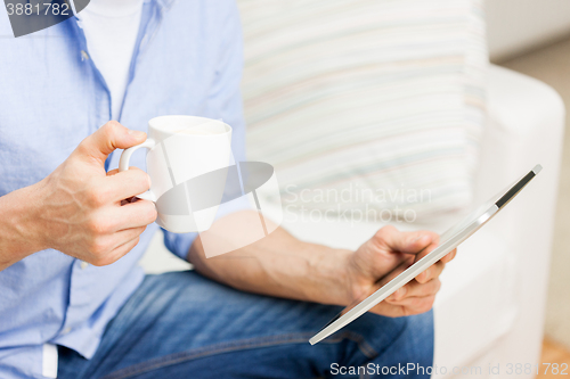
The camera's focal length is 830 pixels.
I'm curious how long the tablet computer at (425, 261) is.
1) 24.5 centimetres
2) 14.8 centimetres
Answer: 1
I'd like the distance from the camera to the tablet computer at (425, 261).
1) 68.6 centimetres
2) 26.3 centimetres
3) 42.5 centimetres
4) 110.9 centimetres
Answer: 1
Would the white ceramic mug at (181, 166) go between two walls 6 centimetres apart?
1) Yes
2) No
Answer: 2
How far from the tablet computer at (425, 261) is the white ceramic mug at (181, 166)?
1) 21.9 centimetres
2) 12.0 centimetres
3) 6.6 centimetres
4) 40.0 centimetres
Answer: 1
